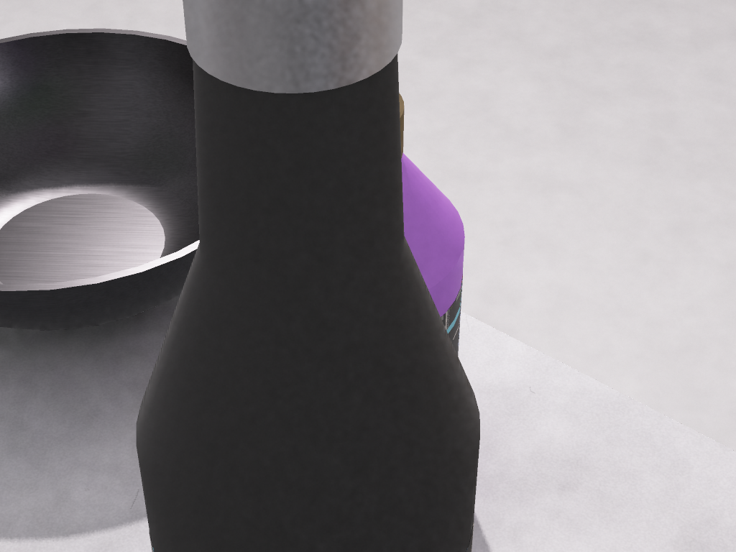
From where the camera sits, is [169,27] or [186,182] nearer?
[186,182]

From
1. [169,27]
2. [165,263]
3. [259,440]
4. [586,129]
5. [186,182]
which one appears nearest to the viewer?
[259,440]

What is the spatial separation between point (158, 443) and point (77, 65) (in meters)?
0.328

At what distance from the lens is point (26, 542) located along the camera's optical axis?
15.46 inches

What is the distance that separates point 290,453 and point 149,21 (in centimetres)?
170.9

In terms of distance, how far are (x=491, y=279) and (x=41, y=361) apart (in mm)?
1015

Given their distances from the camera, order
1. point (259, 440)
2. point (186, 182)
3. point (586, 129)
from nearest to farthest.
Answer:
point (259, 440)
point (186, 182)
point (586, 129)

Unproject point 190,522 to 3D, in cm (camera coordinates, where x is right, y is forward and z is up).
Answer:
(-2.9, 22.1, -4.0)

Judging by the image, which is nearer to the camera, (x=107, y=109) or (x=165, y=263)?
(x=165, y=263)

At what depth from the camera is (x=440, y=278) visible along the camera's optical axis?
34.4 cm

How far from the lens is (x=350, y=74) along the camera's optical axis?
0.589ft

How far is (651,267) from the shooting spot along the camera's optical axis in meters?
1.453

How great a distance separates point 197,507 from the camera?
0.719ft

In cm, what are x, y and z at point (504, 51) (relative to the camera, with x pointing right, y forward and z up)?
(17.9, 179.6, 29.5)

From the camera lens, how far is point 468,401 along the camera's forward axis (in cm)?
23.3

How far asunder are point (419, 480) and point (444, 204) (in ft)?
0.482

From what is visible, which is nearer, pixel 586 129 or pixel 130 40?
pixel 130 40

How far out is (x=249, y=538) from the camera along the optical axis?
8.52 inches

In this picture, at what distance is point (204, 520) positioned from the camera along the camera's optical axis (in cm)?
21.9

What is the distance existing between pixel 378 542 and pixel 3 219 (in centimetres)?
32.1

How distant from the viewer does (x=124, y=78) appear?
1.721ft

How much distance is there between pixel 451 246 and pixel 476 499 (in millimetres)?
93

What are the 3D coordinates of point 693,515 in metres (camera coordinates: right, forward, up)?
(0.095, 0.401, -0.070)
